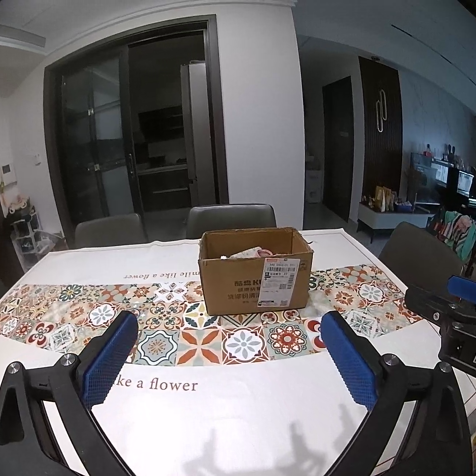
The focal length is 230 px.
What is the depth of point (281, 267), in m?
0.443
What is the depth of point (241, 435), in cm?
25.4
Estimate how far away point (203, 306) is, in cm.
53.7
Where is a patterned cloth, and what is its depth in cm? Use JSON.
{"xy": [55, 318], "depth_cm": 48.4}
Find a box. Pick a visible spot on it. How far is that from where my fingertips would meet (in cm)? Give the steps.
Where the fingertips would meet: at (228, 307), depth ≈ 13.1 cm
Box: at (230, 283), depth ≈ 45.8 cm
Ahead = object depth - fingertip depth = 45.8 - 13.1 = 32.7 cm
Right of the fingertips ≈ 0.3 cm
Down from the fingertips ≈ 3.6 cm
Straight-line distance = √(ahead² + right² + down²) = √(32.7² + 0.3² + 3.6²) = 32.9 cm
